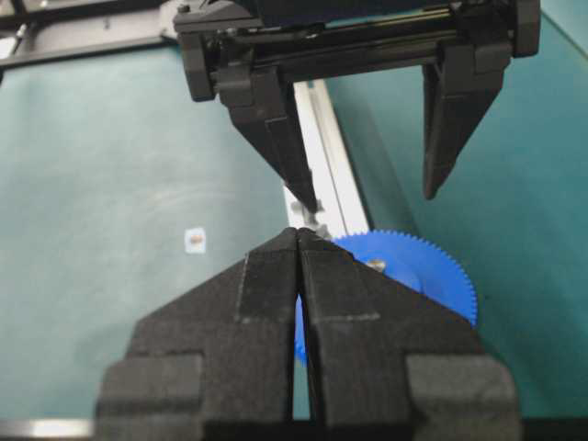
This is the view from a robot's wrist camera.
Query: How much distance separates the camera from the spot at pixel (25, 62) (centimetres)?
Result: That's 89.4 centimetres.
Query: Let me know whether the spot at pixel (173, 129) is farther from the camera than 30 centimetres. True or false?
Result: True
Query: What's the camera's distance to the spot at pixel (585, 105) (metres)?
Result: That's 0.654 metres.
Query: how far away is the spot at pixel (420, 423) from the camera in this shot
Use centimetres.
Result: Roughly 7.6 centimetres.
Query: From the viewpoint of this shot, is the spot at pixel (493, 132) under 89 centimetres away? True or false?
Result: True
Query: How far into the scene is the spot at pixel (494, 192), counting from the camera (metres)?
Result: It's about 0.568 metres away.
